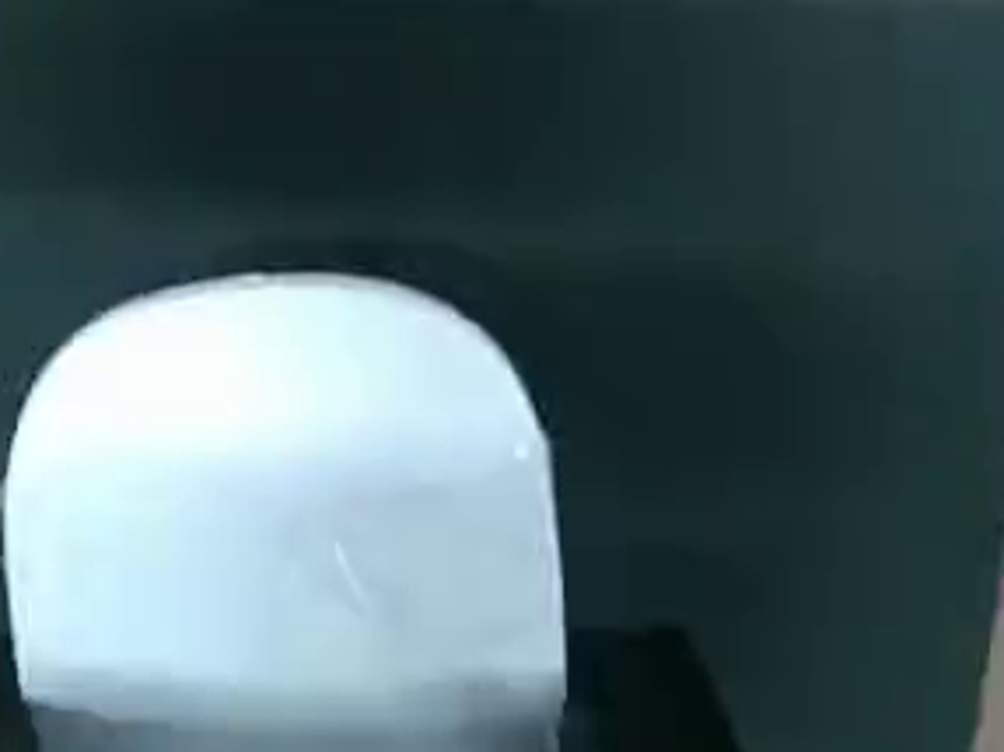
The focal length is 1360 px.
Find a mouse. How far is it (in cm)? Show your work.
Pixel: (281, 512)
Endpoints: (15, 673), (564, 673)
Size in pixels = 564 - 15 = 549 px
True size ≈ 5.4 cm
Depth = focal length · true size / size in pixels = 1360 · 5.4 / 549 = 13.4 cm
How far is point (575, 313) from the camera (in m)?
0.179
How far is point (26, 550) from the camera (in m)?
0.131
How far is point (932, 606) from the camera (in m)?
0.186
